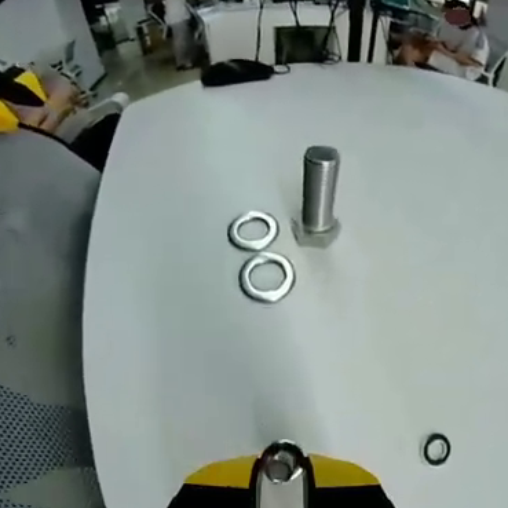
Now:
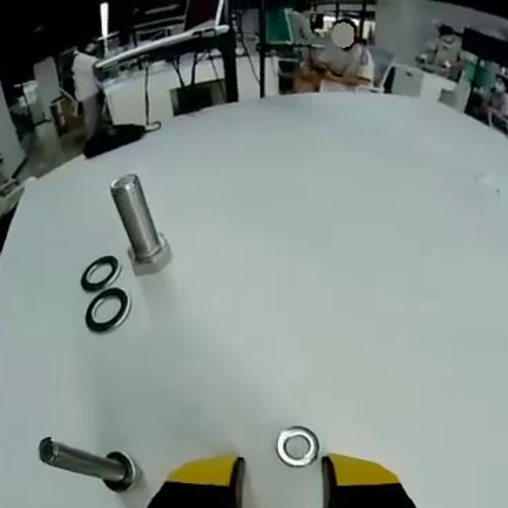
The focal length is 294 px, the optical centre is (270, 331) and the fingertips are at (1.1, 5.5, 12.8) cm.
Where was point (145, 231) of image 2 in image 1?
[323, 207]
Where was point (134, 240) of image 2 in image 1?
[307, 211]
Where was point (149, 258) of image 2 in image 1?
[319, 233]
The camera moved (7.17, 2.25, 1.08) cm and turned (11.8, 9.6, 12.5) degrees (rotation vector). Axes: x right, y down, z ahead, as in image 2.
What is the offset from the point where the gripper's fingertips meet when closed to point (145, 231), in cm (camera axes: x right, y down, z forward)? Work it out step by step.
Match in image 1: (323, 207)
Lens distortion: too large to triangulate
Depth by eye ≈ 17.0 cm
Right of the camera ≈ -8.1 cm
Down from the camera ≈ -6.4 cm
Offset = (right, down, depth) - fingertips = (-8.1, -6.4, 17.0) - (1.1, 5.5, 12.8) = (-9.2, -11.9, 4.2) cm
Between the fingers? no
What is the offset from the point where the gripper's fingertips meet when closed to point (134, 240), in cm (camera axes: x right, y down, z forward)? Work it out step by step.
Match in image 1: (307, 211)
Lens distortion: too large to triangulate
Depth by eye ≈ 17.3 cm
Right of the camera ≈ -9.1 cm
Down from the camera ≈ -6.0 cm
Offset = (right, down, depth) - fingertips = (-9.1, -6.0, 17.3) - (1.1, 5.5, 12.8) = (-10.2, -11.5, 4.5) cm
Between the fingers? no
